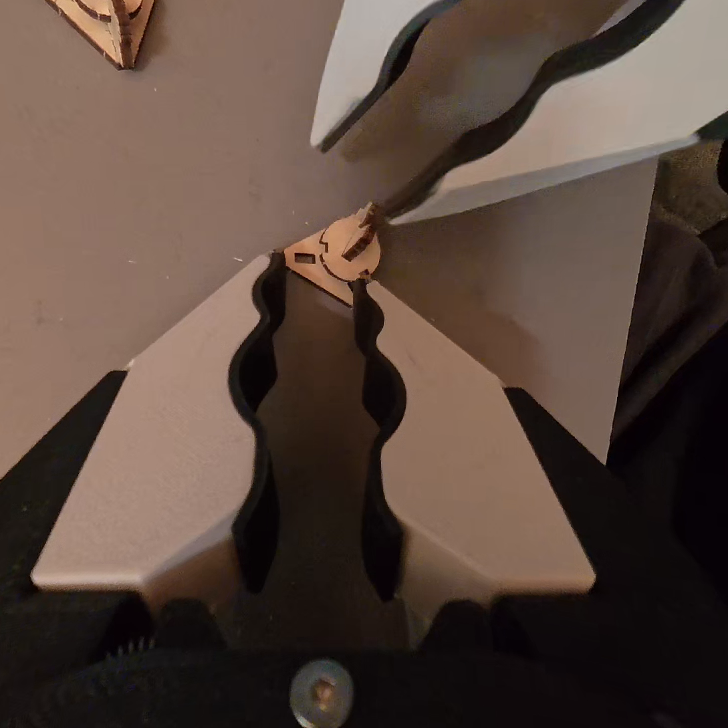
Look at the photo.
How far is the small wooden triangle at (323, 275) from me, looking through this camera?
15.3 centimetres
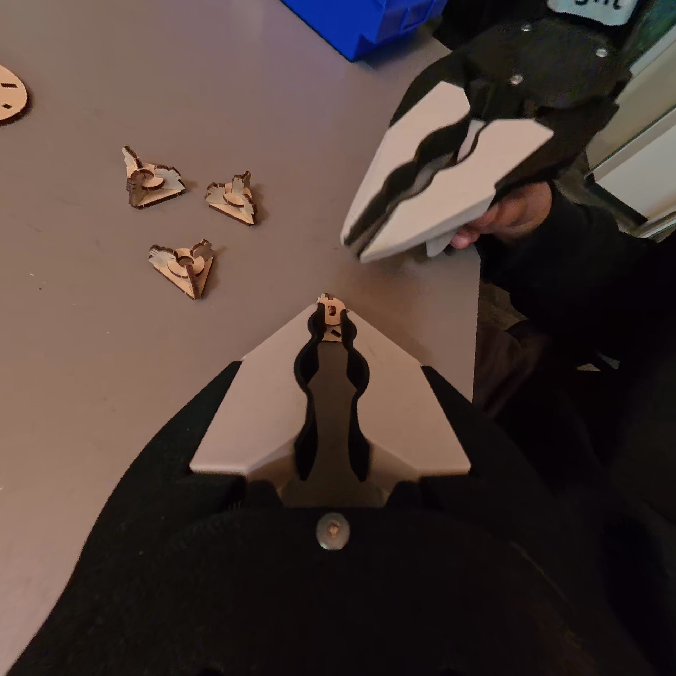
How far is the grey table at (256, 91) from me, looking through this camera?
23.2 centimetres
